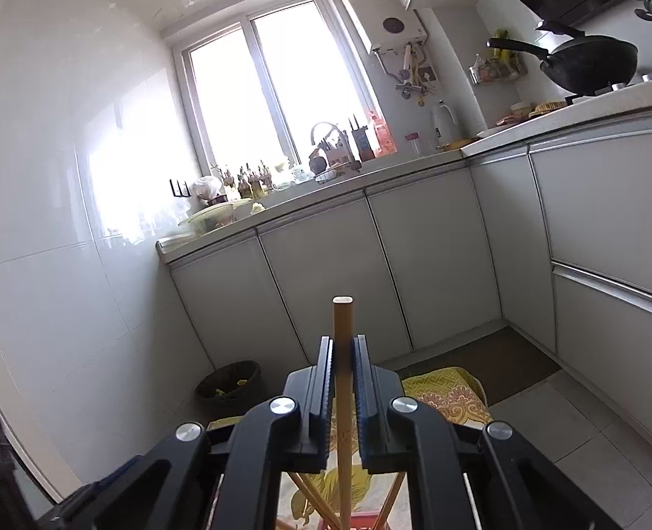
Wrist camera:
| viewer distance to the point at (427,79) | 137.8cm. |
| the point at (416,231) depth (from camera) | 103.9cm. |
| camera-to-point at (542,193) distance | 61.2cm. |
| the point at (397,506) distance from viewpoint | 32.0cm. |
